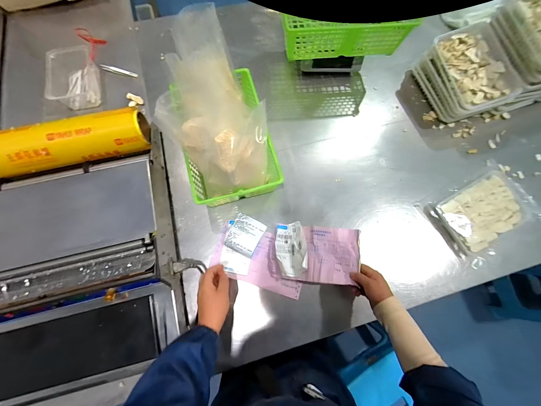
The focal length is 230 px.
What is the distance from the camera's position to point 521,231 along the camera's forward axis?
0.644m

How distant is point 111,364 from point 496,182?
1.029m

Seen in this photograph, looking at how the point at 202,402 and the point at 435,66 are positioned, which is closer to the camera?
the point at 202,402

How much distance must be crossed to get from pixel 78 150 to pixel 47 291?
0.308 meters

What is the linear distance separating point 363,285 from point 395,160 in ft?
1.271

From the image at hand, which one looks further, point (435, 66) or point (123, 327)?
point (435, 66)

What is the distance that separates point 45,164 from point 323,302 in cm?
77.0

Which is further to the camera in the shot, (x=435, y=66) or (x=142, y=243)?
(x=435, y=66)

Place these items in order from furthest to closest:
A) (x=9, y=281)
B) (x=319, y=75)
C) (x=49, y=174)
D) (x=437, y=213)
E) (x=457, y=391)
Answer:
1. (x=319, y=75)
2. (x=437, y=213)
3. (x=49, y=174)
4. (x=9, y=281)
5. (x=457, y=391)

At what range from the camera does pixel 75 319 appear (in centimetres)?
49.0

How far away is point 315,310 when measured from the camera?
55.9cm

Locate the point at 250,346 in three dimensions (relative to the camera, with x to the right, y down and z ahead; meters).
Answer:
(-0.048, 0.337, 0.542)

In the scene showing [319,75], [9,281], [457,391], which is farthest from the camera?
[319,75]

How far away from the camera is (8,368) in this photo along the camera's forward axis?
47.3 centimetres

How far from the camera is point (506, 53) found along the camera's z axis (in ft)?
2.034

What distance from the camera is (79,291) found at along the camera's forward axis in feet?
1.504

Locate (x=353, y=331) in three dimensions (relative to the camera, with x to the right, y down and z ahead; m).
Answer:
(0.416, 0.640, 1.147)

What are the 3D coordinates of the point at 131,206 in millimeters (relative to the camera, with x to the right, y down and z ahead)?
(-305, 9, 506)

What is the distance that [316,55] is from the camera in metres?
0.643

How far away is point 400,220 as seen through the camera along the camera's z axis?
63.2 cm

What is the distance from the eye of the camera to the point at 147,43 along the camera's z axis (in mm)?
701

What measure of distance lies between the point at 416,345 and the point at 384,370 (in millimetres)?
475

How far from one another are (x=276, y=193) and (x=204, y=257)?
25.4cm
